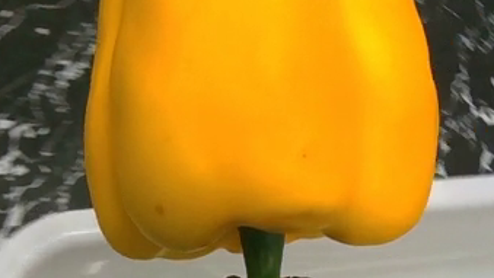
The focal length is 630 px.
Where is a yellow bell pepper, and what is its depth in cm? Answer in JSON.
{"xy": [261, 124], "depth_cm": 10.7}
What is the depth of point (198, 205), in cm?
10.9
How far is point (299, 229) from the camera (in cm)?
11.7
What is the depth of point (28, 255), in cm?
25.5
